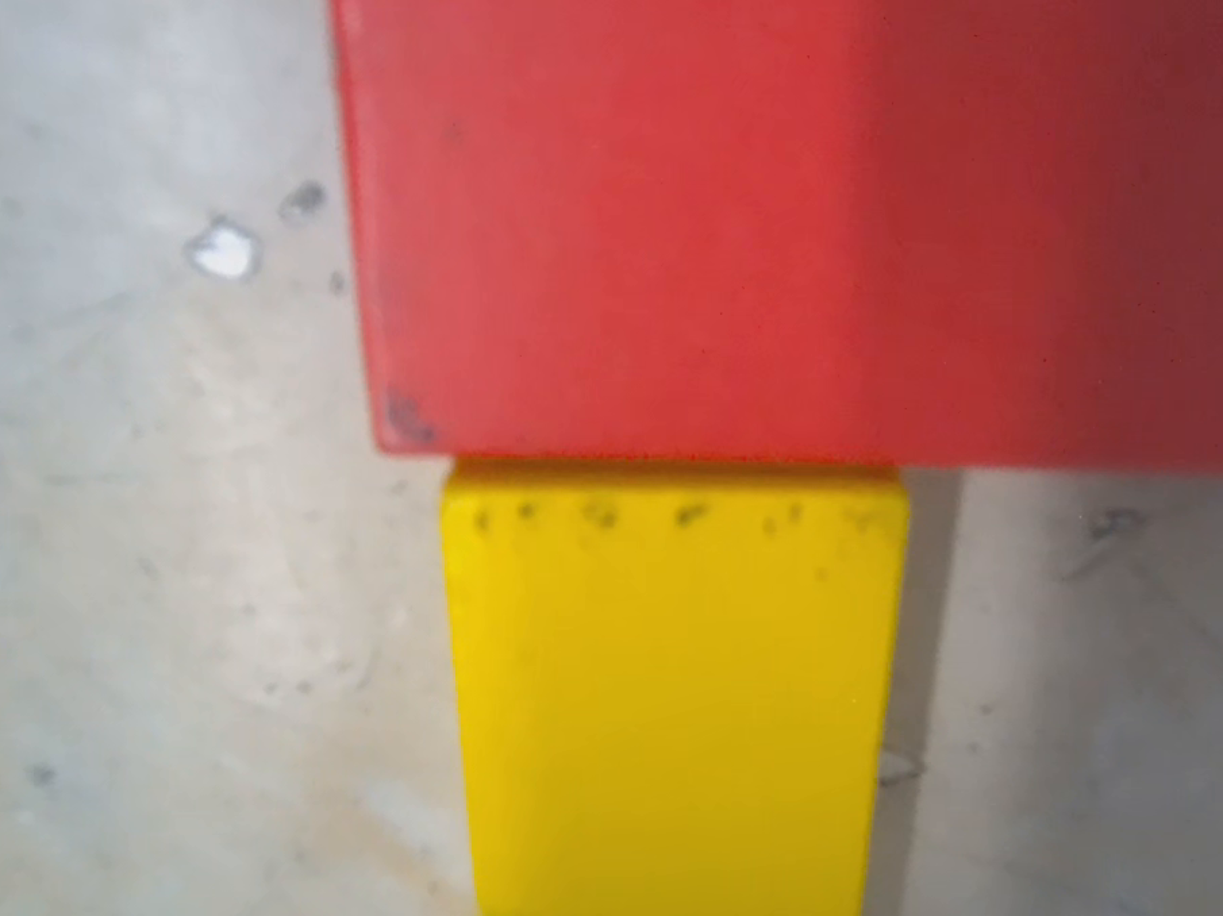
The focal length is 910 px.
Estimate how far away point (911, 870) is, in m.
0.085
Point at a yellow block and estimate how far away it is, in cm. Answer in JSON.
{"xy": [675, 608], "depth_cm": 6.2}
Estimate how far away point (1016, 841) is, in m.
0.084
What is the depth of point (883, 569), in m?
0.061
